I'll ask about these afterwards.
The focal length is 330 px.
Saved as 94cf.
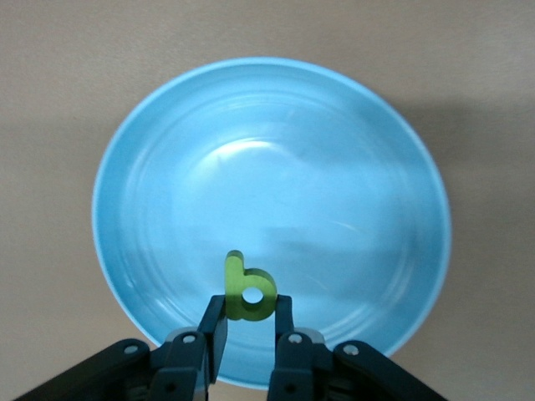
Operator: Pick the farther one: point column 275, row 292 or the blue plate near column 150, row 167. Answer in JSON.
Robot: {"answer": "blue plate near column 150, row 167"}
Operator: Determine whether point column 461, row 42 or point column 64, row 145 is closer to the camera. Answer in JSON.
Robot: {"answer": "point column 461, row 42"}
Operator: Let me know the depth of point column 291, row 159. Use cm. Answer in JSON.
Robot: {"answer_cm": 18.5}
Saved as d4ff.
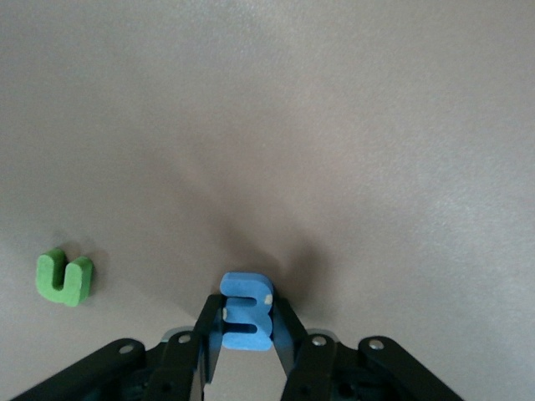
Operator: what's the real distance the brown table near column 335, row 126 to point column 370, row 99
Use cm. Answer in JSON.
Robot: {"answer_cm": 1.7}
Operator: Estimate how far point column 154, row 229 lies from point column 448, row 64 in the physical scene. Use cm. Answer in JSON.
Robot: {"answer_cm": 14.1}
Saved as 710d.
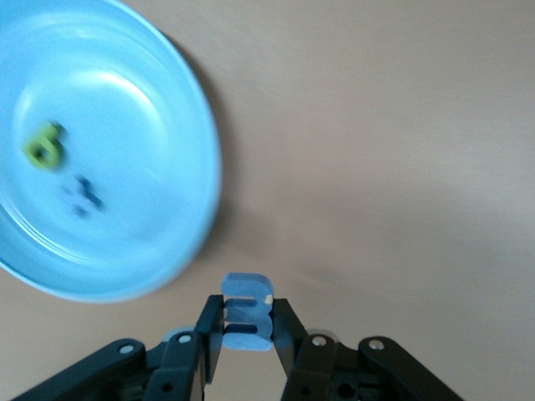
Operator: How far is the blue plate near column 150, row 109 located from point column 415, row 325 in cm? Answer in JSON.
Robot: {"answer_cm": 23.5}
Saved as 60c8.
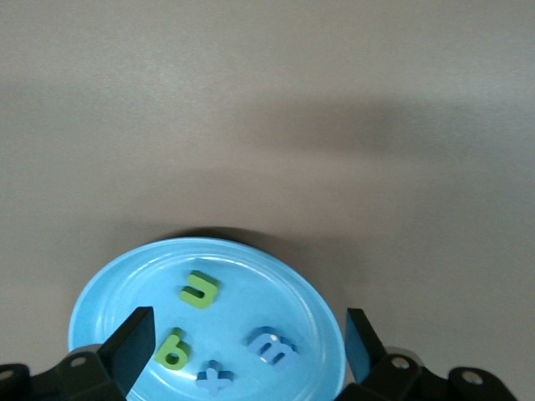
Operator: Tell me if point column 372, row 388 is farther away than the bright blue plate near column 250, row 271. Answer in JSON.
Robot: {"answer": false}
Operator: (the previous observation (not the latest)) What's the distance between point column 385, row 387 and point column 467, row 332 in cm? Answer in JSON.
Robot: {"answer_cm": 17.5}
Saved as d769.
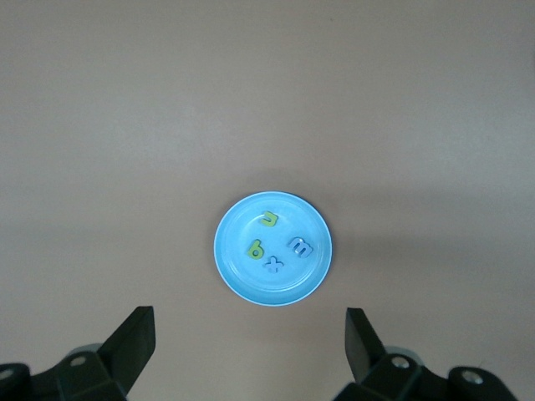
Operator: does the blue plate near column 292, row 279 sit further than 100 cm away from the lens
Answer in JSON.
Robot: {"answer": false}
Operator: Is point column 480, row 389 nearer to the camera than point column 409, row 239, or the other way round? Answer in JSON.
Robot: {"answer": "point column 480, row 389"}
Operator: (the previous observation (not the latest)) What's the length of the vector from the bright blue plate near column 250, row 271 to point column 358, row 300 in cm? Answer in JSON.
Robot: {"answer_cm": 8.2}
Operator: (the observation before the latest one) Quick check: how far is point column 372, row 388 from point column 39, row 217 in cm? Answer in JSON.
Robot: {"answer_cm": 24.5}
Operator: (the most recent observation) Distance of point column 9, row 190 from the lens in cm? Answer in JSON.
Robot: {"answer_cm": 58.3}
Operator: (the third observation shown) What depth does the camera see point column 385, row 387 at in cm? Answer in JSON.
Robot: {"answer_cm": 9.2}
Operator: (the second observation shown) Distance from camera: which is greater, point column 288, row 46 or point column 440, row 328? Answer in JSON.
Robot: {"answer": "point column 440, row 328"}
